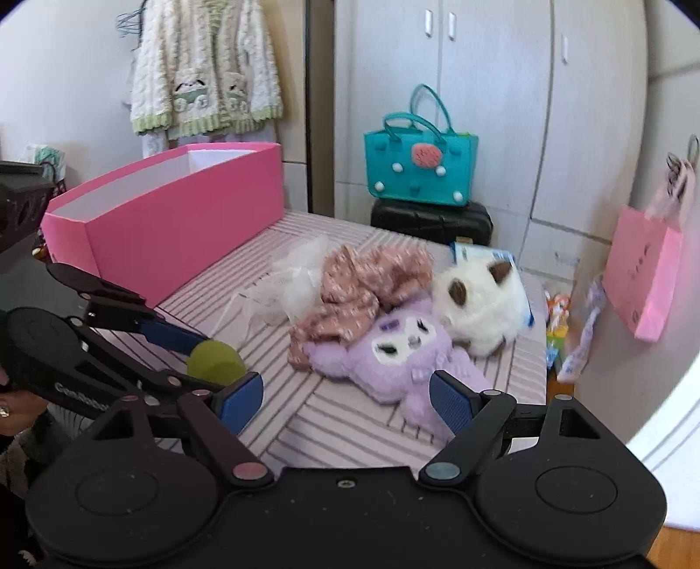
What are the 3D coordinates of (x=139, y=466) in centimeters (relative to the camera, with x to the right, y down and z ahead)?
(-4.1, 3.2, 5.0)

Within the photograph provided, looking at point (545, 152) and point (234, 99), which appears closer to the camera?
point (545, 152)

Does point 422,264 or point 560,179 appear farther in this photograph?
point 560,179

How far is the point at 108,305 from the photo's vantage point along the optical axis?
0.546 ft

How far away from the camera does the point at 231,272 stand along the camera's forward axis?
33.6 cm

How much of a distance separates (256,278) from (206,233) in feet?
0.249

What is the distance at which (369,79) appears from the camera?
87.1 cm

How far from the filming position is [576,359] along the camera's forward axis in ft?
3.024

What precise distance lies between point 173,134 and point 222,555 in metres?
1.142

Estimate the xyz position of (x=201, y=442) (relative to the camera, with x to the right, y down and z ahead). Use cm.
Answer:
(-3.3, 3.2, 6.6)

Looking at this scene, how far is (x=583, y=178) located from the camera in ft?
2.519

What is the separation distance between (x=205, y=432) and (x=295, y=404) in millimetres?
139

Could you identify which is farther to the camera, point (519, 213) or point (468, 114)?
point (519, 213)

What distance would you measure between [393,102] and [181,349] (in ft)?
3.272

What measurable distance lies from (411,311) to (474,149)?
31.66 inches

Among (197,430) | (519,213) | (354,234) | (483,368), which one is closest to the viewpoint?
(197,430)

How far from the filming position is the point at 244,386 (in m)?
0.117

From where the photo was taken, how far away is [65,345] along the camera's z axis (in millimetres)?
103

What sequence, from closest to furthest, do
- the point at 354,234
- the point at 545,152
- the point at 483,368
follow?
the point at 483,368
the point at 354,234
the point at 545,152

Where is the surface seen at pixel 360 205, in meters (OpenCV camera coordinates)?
(0.056, -0.358, 1.143)

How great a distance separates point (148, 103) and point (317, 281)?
0.937 m

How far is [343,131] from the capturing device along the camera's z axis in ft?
3.310

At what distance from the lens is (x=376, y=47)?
79.6 cm
